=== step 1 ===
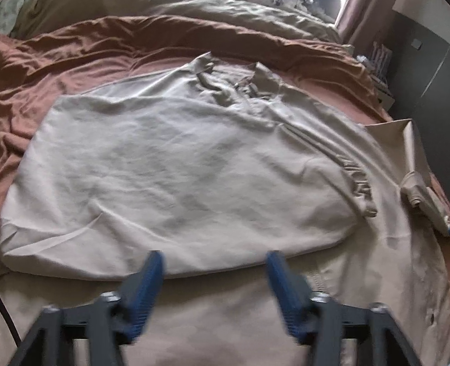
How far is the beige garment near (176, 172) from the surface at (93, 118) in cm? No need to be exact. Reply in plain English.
The segment joining the beige garment near (176, 172) and the surface at (93, 118) has a length of 16 centimetres.
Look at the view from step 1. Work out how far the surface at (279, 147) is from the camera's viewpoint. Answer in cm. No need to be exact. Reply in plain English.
The surface at (279, 147) is at a depth of 29 centimetres.
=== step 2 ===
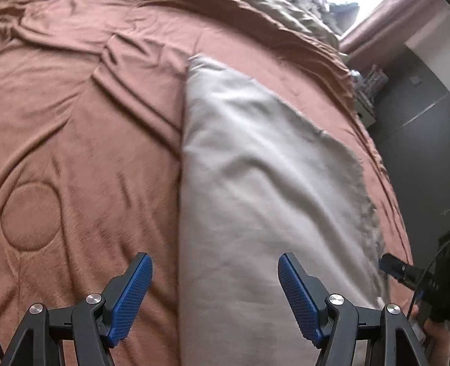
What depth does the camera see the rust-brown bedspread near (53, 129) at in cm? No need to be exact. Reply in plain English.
From where the picture was taken, the rust-brown bedspread near (53, 129) is about 14 centimetres away.
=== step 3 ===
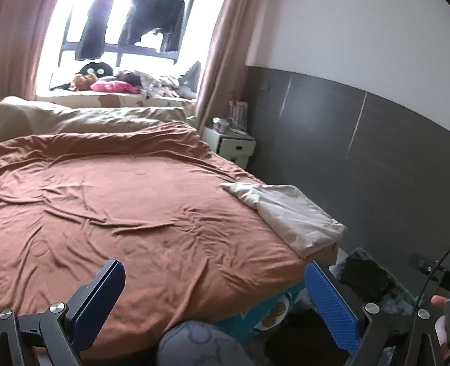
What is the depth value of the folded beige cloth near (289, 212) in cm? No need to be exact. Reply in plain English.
The folded beige cloth near (289, 212) sits 71 centimetres from the camera.
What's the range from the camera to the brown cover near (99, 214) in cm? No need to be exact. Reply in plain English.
Relative to the camera, the brown cover near (99, 214) sits at a depth of 53 centimetres.
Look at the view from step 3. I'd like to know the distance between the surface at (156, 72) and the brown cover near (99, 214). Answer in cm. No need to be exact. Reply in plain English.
Straight-line distance, the surface at (156, 72) to the brown cover near (99, 214): 194 centimetres.
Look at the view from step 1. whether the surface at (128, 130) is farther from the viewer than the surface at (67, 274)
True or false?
True.
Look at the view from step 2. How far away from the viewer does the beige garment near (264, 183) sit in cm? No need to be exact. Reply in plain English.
The camera sees the beige garment near (264, 183) at a depth of 17 centimetres.
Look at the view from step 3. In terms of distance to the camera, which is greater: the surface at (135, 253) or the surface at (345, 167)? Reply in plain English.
Ranking the surface at (135, 253) and the surface at (345, 167) by depth, the farther comes out as the surface at (345, 167).
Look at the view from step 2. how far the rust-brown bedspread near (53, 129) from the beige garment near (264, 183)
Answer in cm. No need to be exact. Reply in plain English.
The Euclidean distance from the rust-brown bedspread near (53, 129) to the beige garment near (264, 183) measures 19 centimetres.
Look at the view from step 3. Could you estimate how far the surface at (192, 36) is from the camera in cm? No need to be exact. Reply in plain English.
Relative to the camera, the surface at (192, 36) sits at a depth of 215 centimetres.
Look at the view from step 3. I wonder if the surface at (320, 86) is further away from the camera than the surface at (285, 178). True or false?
False.
